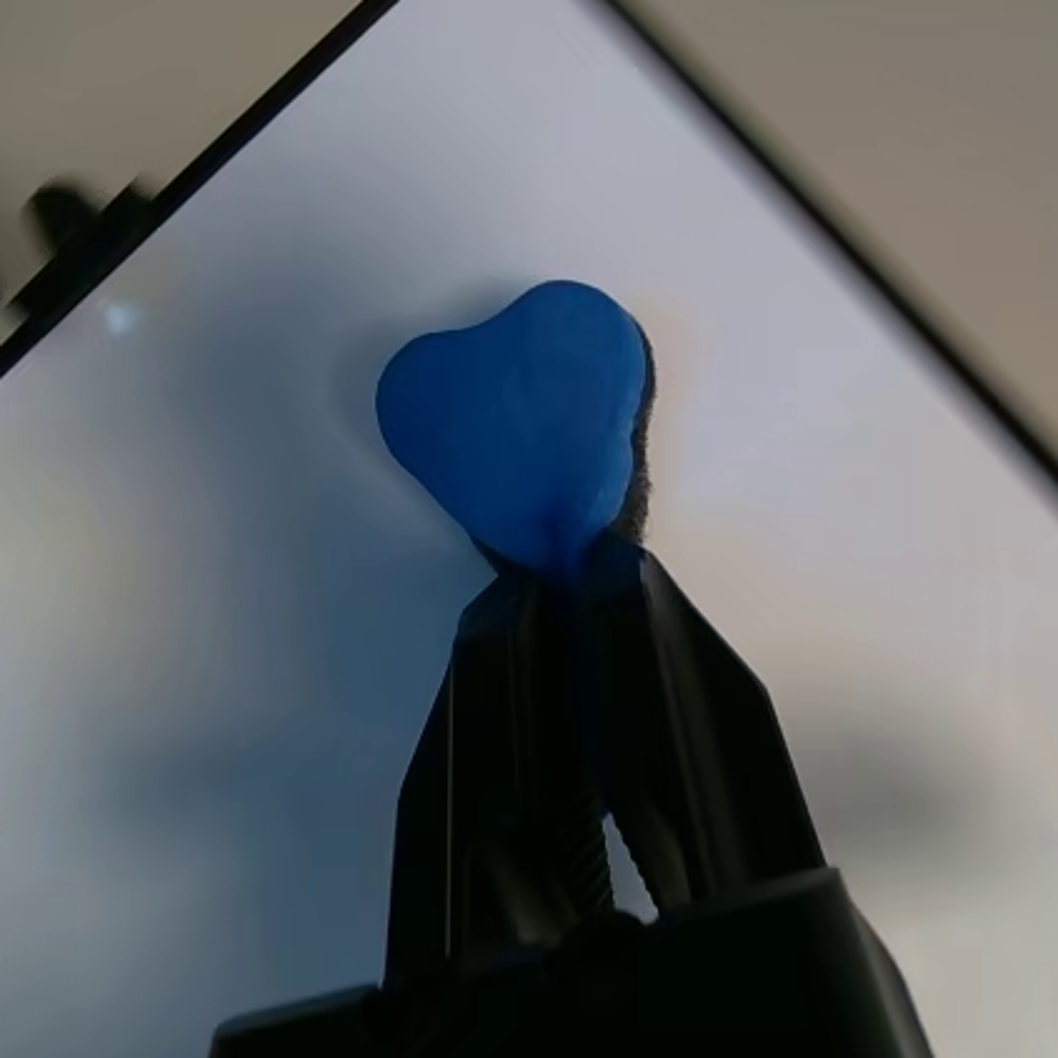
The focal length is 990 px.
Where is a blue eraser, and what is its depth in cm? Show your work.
Location: (511, 408)
Edge pixels: (444, 505), (631, 318)
Apparent size = √((631 − 444)² + (505 − 318)²) = 264 px
Physical size ≈ 3.7 cm
Depth = focal length × physical size ÷ apparent size = 990 × 3.7 ÷ 264 = 13.9 cm
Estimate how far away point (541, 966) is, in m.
0.068
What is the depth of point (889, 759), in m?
0.167
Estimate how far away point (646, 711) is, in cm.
9.0
